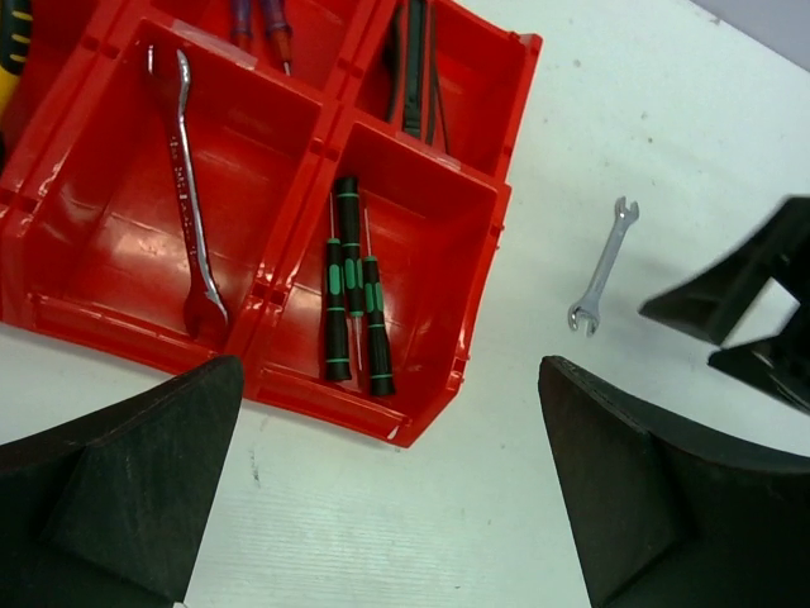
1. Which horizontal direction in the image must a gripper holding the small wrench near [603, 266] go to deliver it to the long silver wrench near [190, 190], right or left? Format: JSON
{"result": "left"}
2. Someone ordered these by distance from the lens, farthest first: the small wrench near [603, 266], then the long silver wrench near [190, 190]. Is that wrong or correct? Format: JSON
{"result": "correct"}
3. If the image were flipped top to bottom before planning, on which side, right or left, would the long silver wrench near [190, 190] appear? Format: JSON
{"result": "left"}
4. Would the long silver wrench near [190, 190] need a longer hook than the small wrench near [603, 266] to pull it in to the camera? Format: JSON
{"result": "no"}
